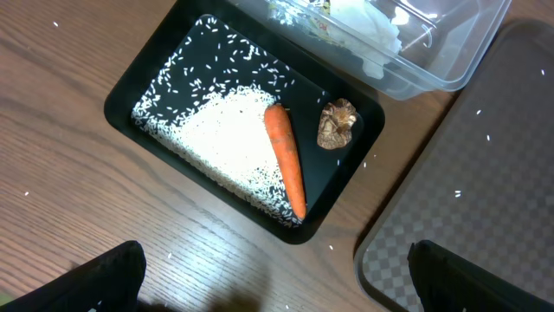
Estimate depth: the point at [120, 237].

13.5 inches.

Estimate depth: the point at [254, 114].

13.7 inches.

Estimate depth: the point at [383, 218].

13.6 inches.

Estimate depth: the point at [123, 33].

13.9 inches.

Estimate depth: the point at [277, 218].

13.5 inches.

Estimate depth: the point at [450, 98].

14.1 inches.

